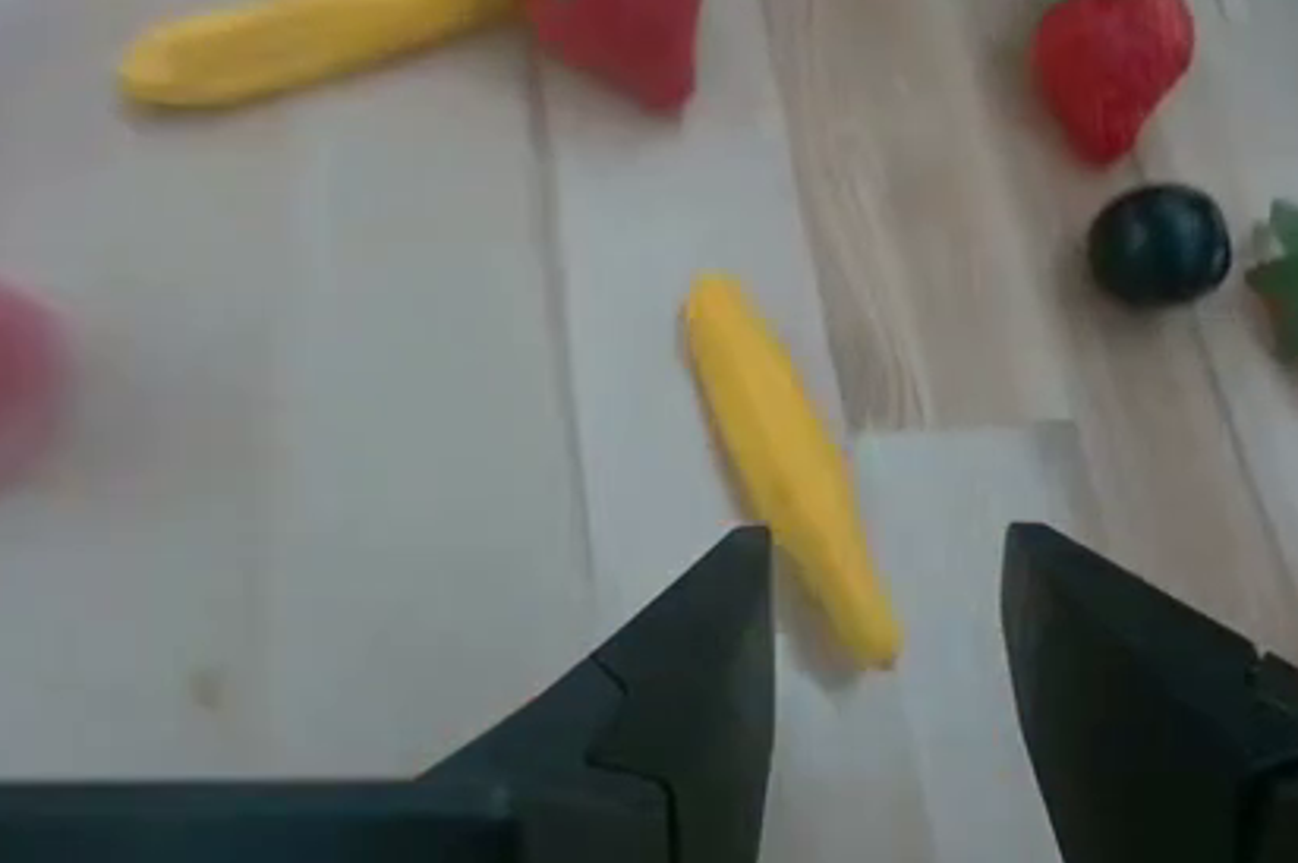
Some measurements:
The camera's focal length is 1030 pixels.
Q1. What's the grasp width for the dark berry? In mm, please. No need to be exact. Number only.
A1. 25

